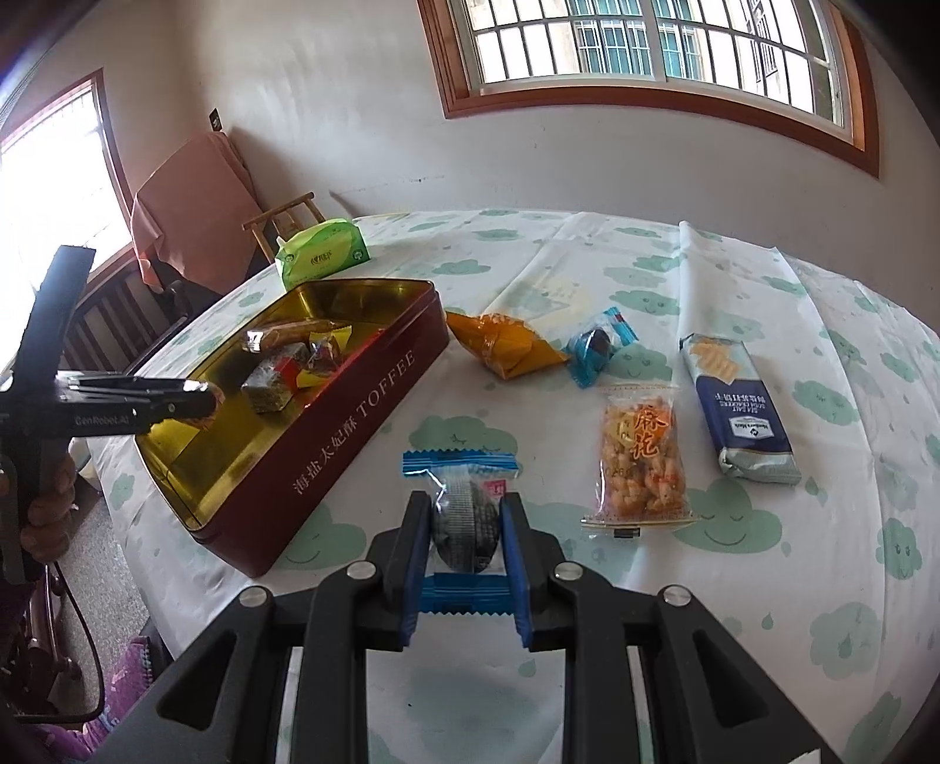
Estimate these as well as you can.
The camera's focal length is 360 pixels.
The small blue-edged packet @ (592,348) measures 2.8 centimeters across.
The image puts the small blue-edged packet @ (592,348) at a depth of 22.3 centimeters.
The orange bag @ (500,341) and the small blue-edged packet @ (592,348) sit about 6.1 centimeters from each other.
